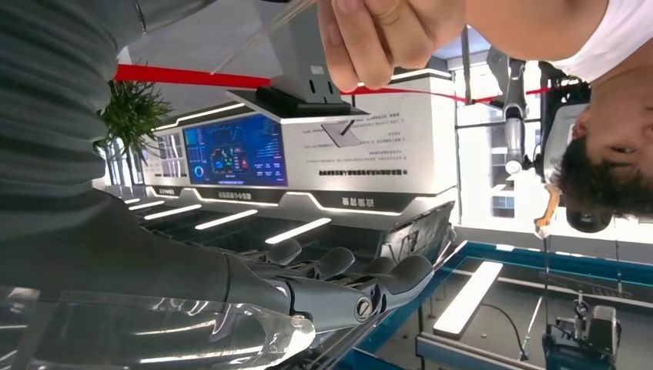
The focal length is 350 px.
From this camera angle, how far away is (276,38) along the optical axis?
1.26 metres

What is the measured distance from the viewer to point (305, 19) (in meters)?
1.27
